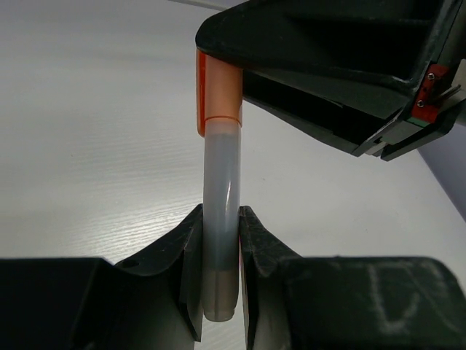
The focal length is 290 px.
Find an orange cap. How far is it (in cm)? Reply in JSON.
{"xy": [219, 89], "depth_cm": 11.4}
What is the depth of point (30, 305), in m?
0.03
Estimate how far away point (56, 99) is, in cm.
29.8
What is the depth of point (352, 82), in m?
0.09
